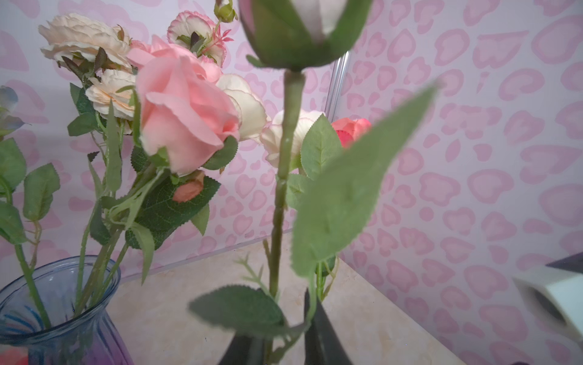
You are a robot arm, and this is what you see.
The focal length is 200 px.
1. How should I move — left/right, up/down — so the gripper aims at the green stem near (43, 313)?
Move 0.263 metres to the left and 0.134 metres down.
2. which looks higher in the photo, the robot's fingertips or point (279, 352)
In the photo, the robot's fingertips appear higher than point (279, 352).
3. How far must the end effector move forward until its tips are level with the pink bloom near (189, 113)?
Around 0.038 metres to go.
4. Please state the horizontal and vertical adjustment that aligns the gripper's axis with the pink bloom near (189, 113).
Aligning the claw with the pink bloom near (189, 113) in the tool frame takes 0.043 metres to the left and 0.072 metres up.
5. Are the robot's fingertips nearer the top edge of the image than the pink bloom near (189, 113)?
No.
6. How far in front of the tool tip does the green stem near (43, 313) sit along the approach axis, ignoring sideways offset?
0.081 metres or so.
